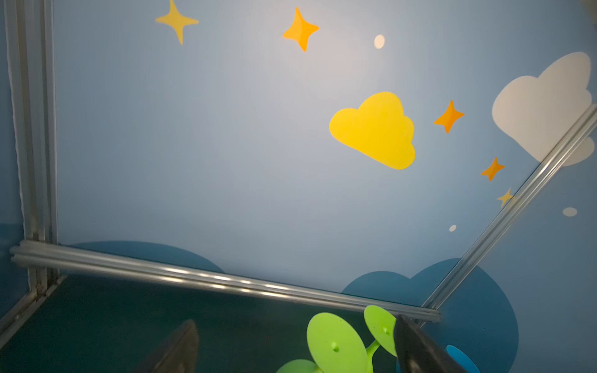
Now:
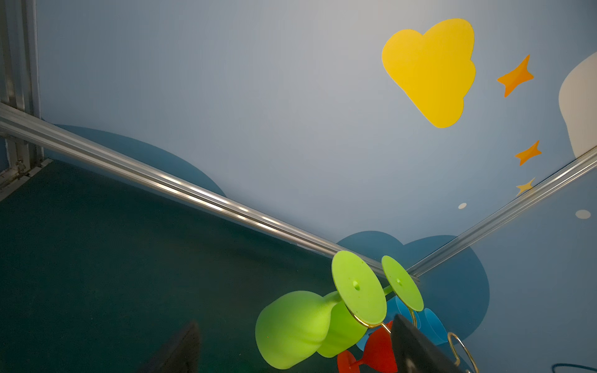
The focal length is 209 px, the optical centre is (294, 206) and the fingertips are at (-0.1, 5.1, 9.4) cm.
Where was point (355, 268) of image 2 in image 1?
[334, 328]
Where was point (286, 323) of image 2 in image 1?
out of view
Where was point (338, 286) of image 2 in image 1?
[313, 353]
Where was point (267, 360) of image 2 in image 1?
out of view
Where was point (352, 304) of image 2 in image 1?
[329, 369]
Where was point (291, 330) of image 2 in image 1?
out of view
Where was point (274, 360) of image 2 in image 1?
out of view
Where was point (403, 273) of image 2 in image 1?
[390, 319]
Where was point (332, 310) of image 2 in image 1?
out of view
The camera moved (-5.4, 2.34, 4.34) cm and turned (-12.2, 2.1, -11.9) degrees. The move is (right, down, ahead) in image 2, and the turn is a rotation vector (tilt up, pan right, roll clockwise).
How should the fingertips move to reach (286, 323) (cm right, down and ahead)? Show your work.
Match in image 1: out of view, so can't triangulate
Estimated depth ~ 24.1 cm
Right of the camera ~ -0.8 cm
Down from the camera ~ 12.4 cm
Offset = (right, down, depth) - fingertips = (-0.8, 12.4, 24.1) - (-0.1, 5.1, 9.4) = (-0.7, 7.3, 14.7) cm
Between the fingers? no
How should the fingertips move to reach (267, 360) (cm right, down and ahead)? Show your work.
Match in image 1: out of view, so can't triangulate
Estimated depth ~ 25.3 cm
Right of the camera ~ -3.2 cm
Down from the camera ~ 17.2 cm
Offset = (right, down, depth) - fingertips = (-3.2, 17.2, 25.3) - (-0.1, 5.1, 9.4) = (-3.1, 12.1, 15.9) cm
Between the fingers? no
